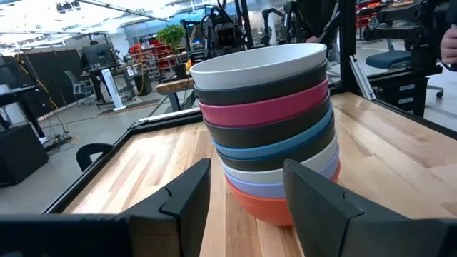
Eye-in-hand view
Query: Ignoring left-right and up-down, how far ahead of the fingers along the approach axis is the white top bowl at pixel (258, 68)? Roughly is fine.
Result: approximately 10 centimeters
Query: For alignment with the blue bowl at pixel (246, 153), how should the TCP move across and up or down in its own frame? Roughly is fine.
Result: right 1 centimeter / down 5 centimeters
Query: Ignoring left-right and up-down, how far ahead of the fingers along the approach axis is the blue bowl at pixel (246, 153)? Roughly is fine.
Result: approximately 12 centimeters
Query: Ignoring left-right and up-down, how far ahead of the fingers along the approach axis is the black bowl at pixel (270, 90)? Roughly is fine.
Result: approximately 11 centimeters
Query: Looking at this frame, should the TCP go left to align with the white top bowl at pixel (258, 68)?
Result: no
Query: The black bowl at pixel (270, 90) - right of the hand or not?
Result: yes
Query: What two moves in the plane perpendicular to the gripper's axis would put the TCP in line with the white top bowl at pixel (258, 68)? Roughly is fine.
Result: right 1 centimeter / up 4 centimeters
